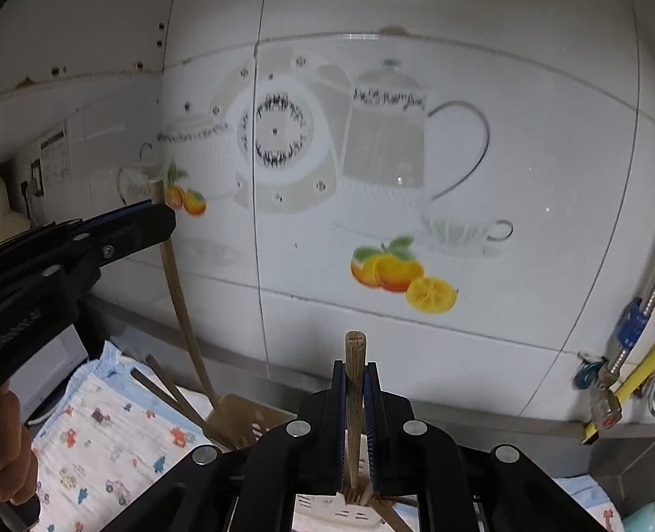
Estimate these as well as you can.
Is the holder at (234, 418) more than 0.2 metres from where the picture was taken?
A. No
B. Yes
B
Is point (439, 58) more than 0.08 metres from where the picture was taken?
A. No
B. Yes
B
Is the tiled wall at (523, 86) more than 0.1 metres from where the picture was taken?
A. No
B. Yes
B
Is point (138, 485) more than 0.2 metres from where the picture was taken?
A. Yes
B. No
A
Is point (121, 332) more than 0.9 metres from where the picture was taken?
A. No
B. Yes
A
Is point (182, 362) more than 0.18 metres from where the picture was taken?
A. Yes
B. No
A
